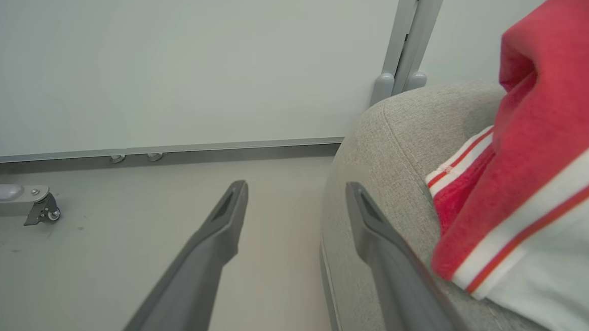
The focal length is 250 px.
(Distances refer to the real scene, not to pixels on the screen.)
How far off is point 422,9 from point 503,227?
1.512 ft

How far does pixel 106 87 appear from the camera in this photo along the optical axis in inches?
18.38

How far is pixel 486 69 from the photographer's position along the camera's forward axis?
1.686 feet

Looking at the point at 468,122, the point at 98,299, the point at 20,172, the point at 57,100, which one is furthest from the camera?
the point at 20,172

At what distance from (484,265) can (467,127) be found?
0.375ft

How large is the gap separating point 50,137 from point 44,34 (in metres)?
0.247

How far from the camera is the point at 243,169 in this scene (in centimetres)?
63.1

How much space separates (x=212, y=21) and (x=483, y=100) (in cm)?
40.6

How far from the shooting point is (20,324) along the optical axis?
371 mm

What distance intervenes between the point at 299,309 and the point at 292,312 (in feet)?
0.040

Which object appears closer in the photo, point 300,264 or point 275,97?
point 300,264

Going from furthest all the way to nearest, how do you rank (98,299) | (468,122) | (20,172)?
1. (20,172)
2. (98,299)
3. (468,122)

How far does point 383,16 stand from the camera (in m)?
0.432

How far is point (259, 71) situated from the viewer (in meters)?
0.478

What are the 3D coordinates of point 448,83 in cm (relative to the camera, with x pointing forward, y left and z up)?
(26.1, -16.1, 8.6)

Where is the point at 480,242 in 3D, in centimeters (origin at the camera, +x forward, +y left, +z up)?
(11.8, -8.9, -3.7)

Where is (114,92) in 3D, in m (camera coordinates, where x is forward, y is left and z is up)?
(0.474, 0.358, 0.145)

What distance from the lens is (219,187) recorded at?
0.589 meters

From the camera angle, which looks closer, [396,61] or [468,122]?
[468,122]

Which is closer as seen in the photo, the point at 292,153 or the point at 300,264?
the point at 300,264

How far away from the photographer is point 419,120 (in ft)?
0.703

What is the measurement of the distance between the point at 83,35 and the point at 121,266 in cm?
41.9

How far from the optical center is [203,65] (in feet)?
1.503
